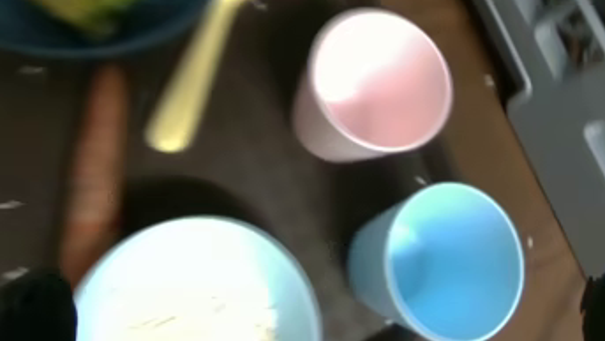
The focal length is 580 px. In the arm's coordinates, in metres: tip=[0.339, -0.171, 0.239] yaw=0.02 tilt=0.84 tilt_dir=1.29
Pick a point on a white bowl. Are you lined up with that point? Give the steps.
White bowl: at (193, 244)
Going straight down, the gripper lands at: (187, 299)
Gap right in the image ≈ -0.001 m
Gap up in the image ≈ 0.027 m
Image right, in the arm's axes = (cos(yaw), sin(yaw)) = (cos(0.02), sin(0.02)) = (1.000, 0.020)
Image up, in the arm's axes = (-sin(yaw), cos(yaw)) = (-0.020, 1.000)
Move = gap right × image right + gap up × image up = -0.001 × (1.000, 0.020) + 0.027 × (-0.020, 1.000) = (-0.002, 0.027) m
Target = tip + move = (0.339, -0.171) + (-0.002, 0.027) = (0.337, -0.144) m
Distance to move = √((-0.002)² + 0.027²) = 0.027 m
Lined up (within 0.02 m)? 0.027 ≥ 0.02, so no
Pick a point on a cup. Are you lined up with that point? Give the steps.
Cup: at (436, 257)
Going straight down, the gripper lands at: (187, 299)
Gap right in the image ≈ 0.144 m
Gap up in the image ≈ 0.025 m
Image right, in the arm's axes = (cos(yaw), sin(yaw)) = (cos(0.02), sin(0.02)) = (1.000, 0.020)
Image up, in the arm's axes = (-sin(yaw), cos(yaw)) = (-0.020, 1.000)
Move = gap right × image right + gap up × image up = 0.144 × (1.000, 0.020) + 0.025 × (-0.020, 1.000) = (0.143, 0.028) m
Target = tip + move = (0.339, -0.171) + (0.143, 0.028) = (0.482, -0.143) m
Distance to move = √(0.143² + 0.028²) = 0.146 m
Lined up (within 0.02 m)? 0.146 ≥ 0.02, so no
